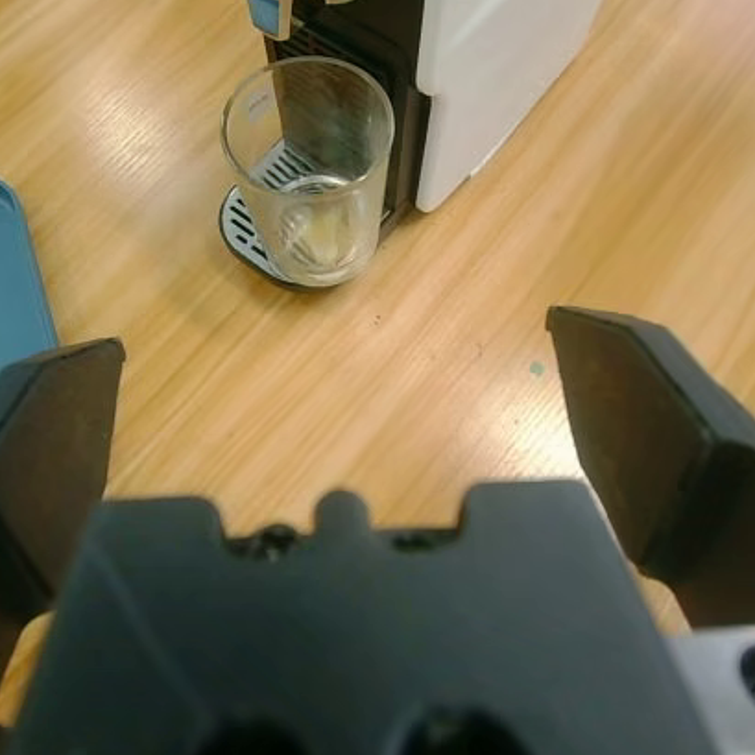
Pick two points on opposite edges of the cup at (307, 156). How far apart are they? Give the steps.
Real span ≈ 10.5 cm
Opposite edges: (307, 58), (307, 285)
Span in pixels = 285 − 58 = 227 px
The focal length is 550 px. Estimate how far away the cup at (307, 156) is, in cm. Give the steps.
Distance from the camera = focal length × real span ÷ span in pixels = 550 × 10.5 ÷ 227 = 25.4 cm
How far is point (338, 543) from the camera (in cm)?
5.2
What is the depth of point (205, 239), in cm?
33.8
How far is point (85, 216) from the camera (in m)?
0.346
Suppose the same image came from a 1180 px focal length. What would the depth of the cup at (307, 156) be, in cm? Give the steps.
Distance from the camera = focal length × real span ÷ span in pixels = 1180 × 10.5 ÷ 227 = 54.6 cm
